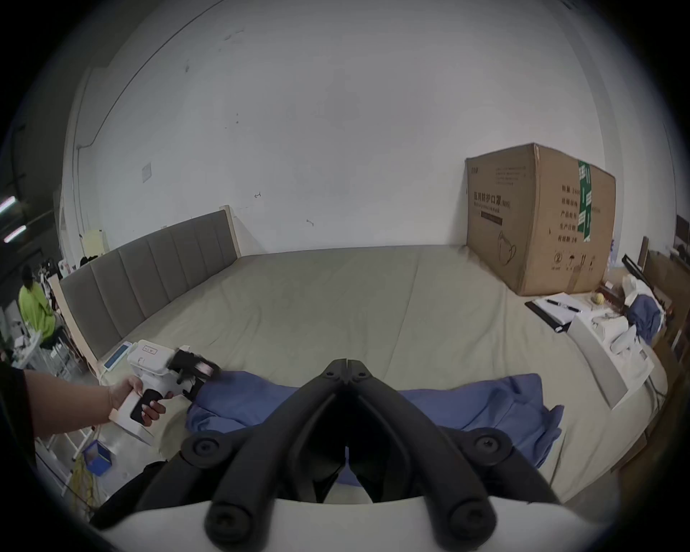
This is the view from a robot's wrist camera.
Operator: How big is the depth gap between point (346,260) and point (396,334) in centimeters?
Robot: 51.3 cm.
Operator: Please report the distance between the lens and point (399,413). (Unit: centimeters)
Robot: 6.1 cm.
Operator: So how far away from us is point (241,183) in this picture in centimeters?
Robot: 115.3 cm.
Operator: Which has the lower depth value, point (482,368) or point (208,329)?
Robot: Point (482,368).
Operator: Can you estimate how far point (399,413) is from point (482,368) in centimeters?
Robot: 39.2 cm.
Operator: Need depth of point (231,359) from the camera. (Unit: centimeters)
Robot: 42.6 cm.
